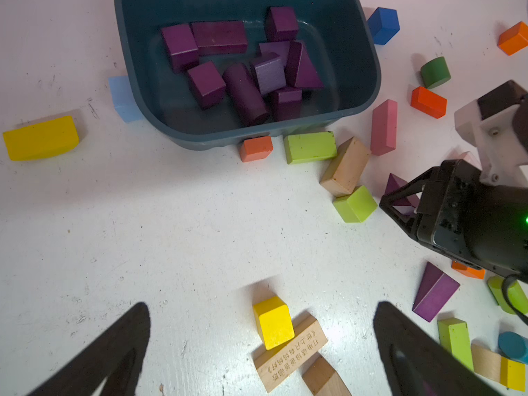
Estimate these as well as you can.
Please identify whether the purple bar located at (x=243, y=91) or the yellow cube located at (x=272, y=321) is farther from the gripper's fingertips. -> the purple bar
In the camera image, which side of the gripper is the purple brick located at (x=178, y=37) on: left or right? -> left
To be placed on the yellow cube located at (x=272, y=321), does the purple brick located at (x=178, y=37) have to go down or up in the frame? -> down
